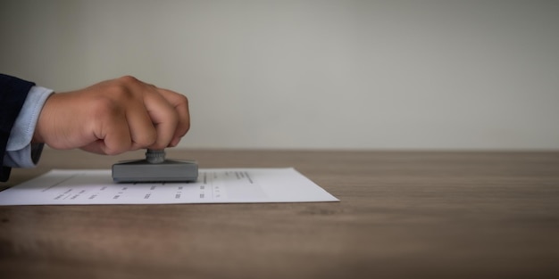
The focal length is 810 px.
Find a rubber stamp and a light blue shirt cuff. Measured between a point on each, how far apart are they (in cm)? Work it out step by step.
Rubber stamp: pixel (155, 169), depth ≈ 61.0 cm
Light blue shirt cuff: pixel (26, 131), depth ≈ 56.2 cm
Offset across the image ≈ 8.7 cm
Depth offset = 61.0 - 56.2 = 4.8 cm
Total distance = √(offset across the image² + depth offset²) = √(8.7² + 4.8²) = 9.9 cm
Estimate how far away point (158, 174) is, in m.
0.61
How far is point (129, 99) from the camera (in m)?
0.57
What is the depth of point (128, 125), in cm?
56.8
